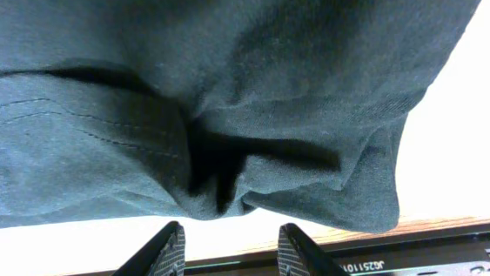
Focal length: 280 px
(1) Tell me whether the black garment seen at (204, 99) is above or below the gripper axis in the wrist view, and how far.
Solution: 40 millimetres up
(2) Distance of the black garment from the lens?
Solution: 101 millimetres
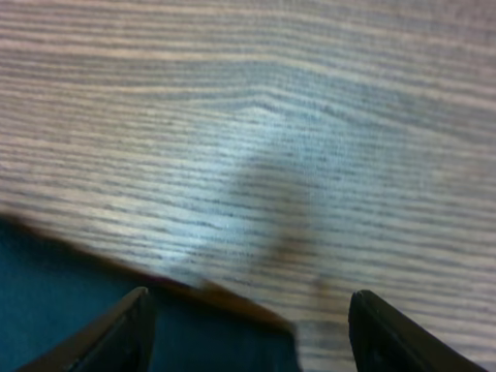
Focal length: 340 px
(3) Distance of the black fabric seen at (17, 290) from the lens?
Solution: 130 millimetres
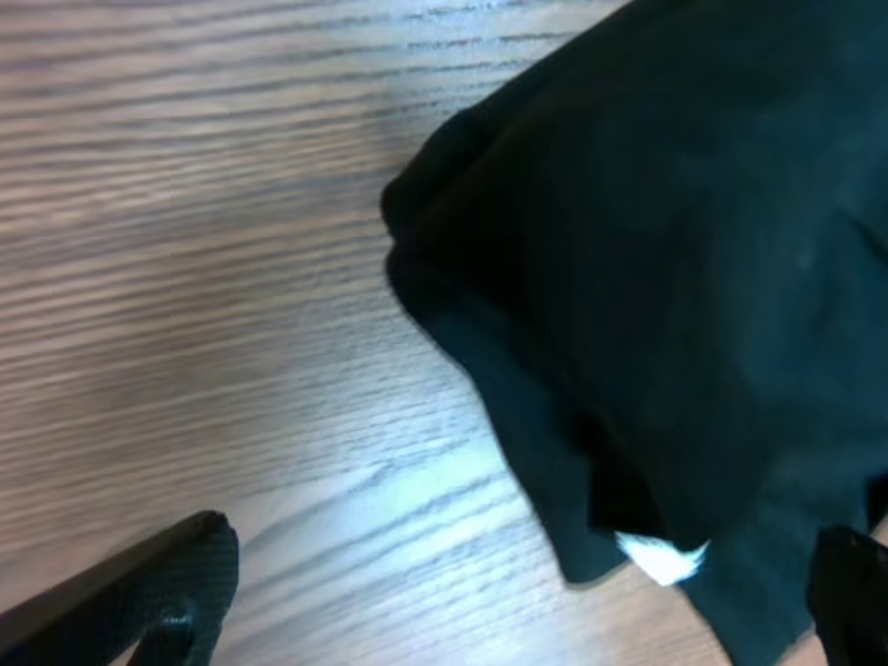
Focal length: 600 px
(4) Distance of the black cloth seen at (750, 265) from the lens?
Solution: 188 millimetres
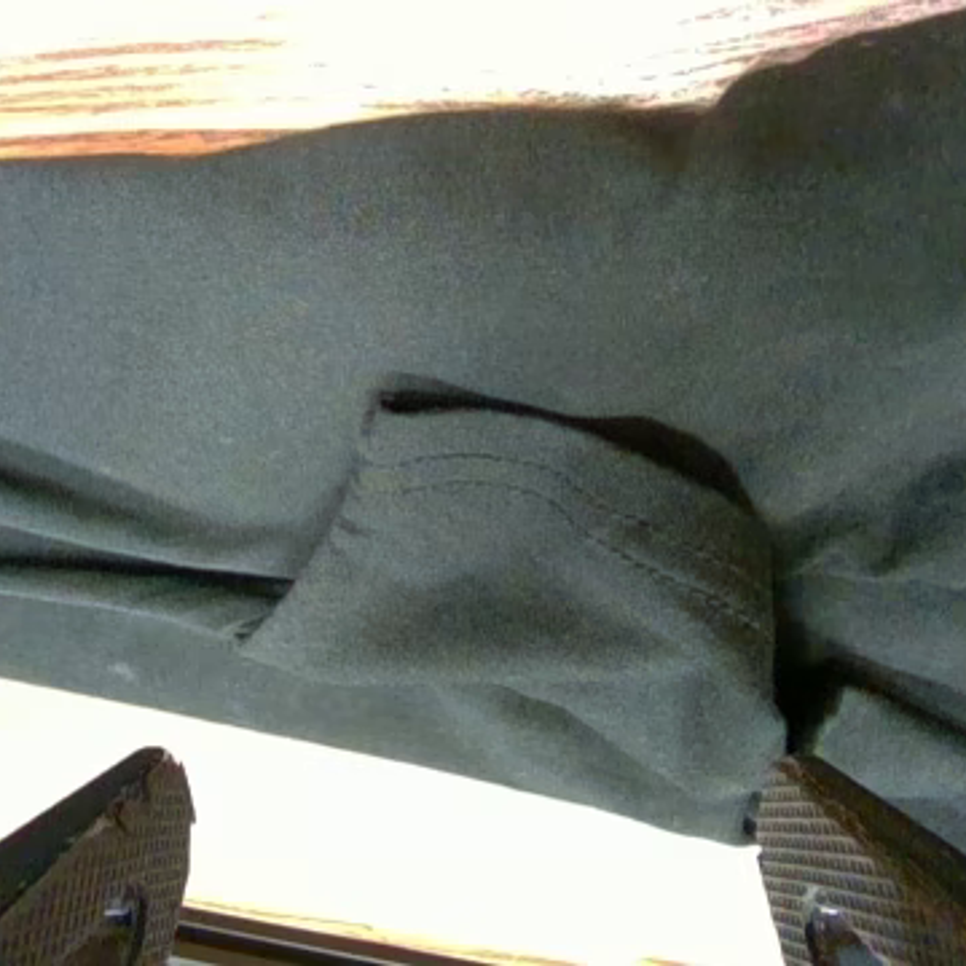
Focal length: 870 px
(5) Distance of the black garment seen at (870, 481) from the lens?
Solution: 158 millimetres
